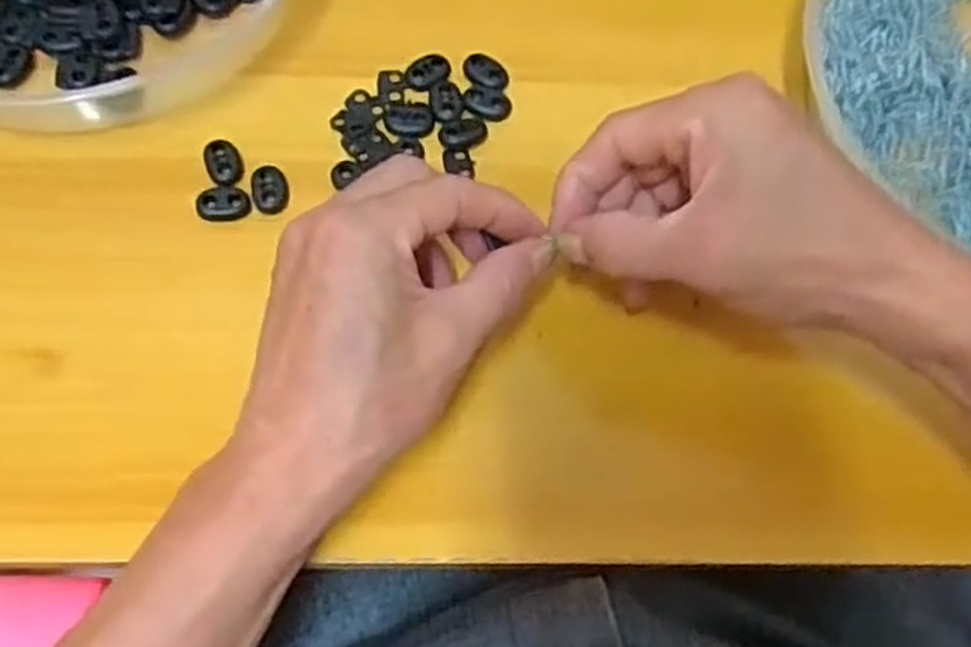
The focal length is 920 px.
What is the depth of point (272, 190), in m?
0.387
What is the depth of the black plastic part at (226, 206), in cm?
38.5
